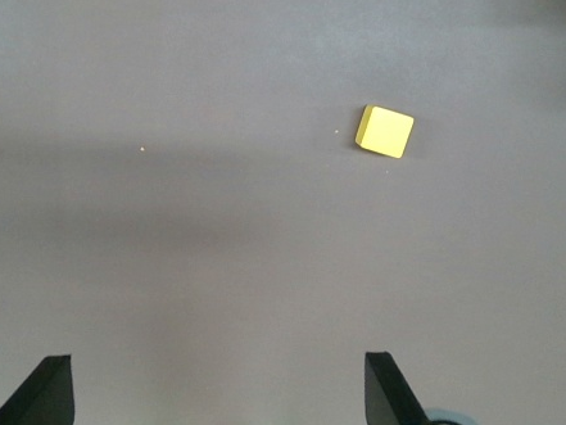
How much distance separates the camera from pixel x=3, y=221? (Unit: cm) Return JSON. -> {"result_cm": 64.8}
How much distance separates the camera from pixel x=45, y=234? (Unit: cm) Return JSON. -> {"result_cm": 65.3}
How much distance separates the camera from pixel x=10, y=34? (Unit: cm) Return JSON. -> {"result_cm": 58.4}
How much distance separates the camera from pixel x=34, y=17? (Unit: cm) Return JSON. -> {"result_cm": 57.9}
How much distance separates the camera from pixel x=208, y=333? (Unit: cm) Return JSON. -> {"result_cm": 69.2}
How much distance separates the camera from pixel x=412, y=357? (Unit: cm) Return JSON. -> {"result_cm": 70.2}
